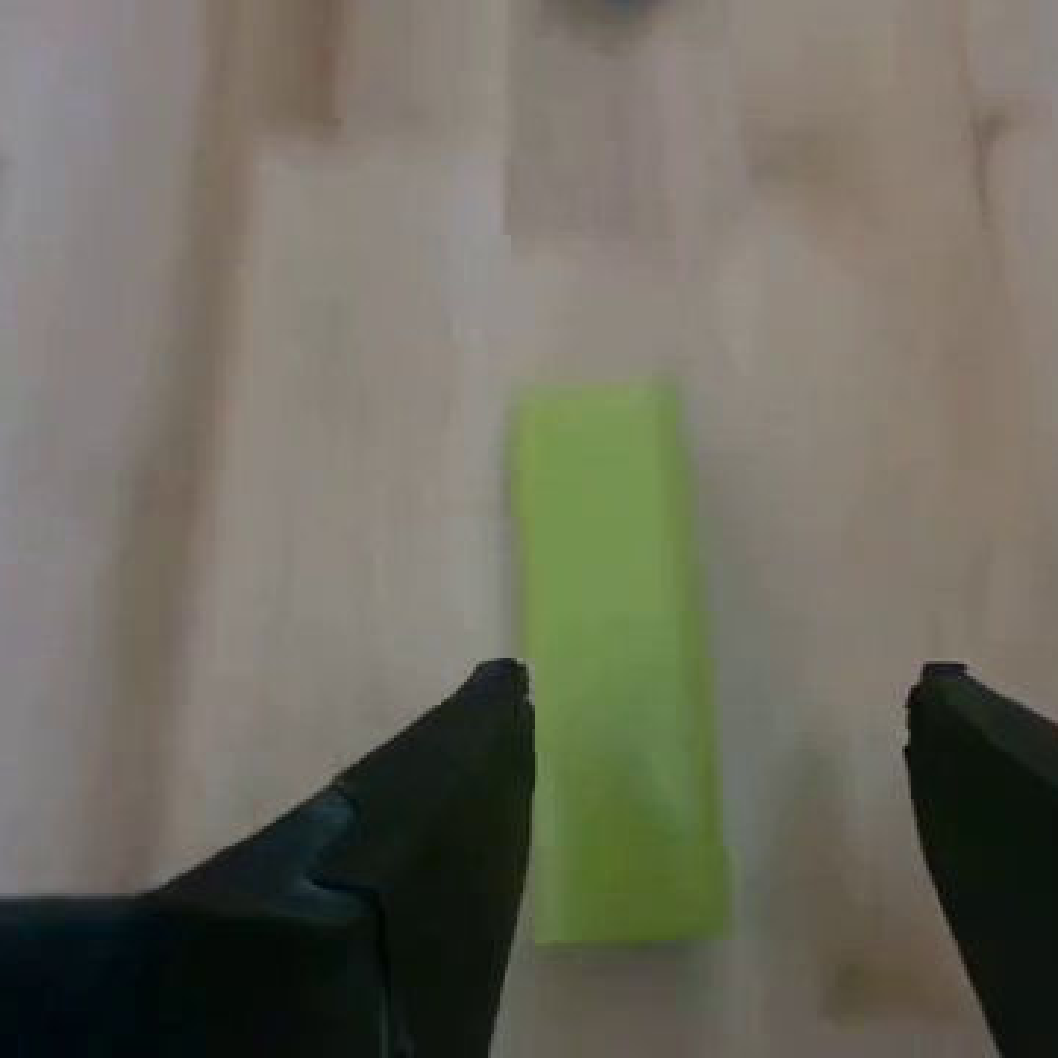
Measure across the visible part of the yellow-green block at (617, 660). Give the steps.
Real size ≈ 7.6 cm
Opposite edges: (601, 386), (635, 943)
Apparent size = √((635 − 601)² + (943 − 386)²) = 558 px
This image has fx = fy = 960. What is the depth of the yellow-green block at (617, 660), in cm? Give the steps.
Depth = focal length × real size / apparent size = 960 × 7.6 / 558 = 13.1 cm
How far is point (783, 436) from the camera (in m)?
0.156
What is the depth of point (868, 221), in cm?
17.2
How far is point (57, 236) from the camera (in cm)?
15.7
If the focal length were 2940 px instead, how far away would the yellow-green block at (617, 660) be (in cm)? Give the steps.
Depth = focal length × real size / apparent size = 2940 × 7.6 / 558 = 40.0 cm
